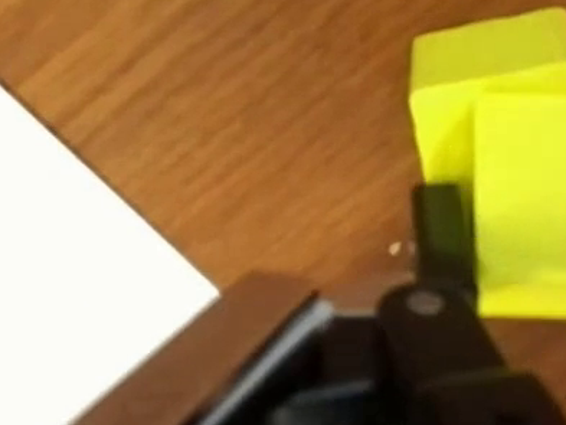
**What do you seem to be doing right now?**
I seem to be reaching for or gripping a yellow object with my gripper.

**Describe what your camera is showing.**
A dark gripper is at a bright yellow, blocky object on a brown wood-grain surface, with a flat white shape at the left.

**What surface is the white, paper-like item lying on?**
A brown wood-grain surface

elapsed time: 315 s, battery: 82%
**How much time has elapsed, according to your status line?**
The elapsed time is 315 s.

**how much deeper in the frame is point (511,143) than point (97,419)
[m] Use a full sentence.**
The depth gap between point (97,419) and the farther point (511,143) is 0.052 metres.

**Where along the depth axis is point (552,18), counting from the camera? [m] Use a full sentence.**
The distance between the lens and point (552,18) is 0.182 metres.

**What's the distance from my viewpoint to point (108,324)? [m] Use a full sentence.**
From where the picture was taken, point (108,324) is about 1.188 metres away.

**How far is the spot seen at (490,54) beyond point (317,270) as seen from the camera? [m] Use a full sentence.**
How much farther the spot seen at (490,54) is than point (317,270) from the camera: 0.039 metres.

